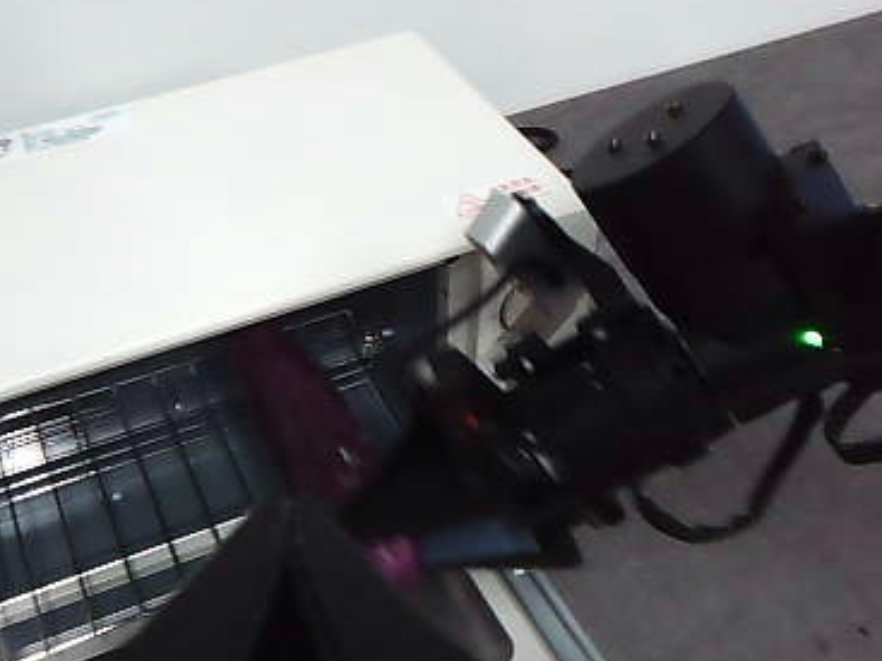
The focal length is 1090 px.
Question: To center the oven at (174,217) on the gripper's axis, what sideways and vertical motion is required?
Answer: left: 56mm; down: 72mm

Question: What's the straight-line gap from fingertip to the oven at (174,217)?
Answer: 426mm

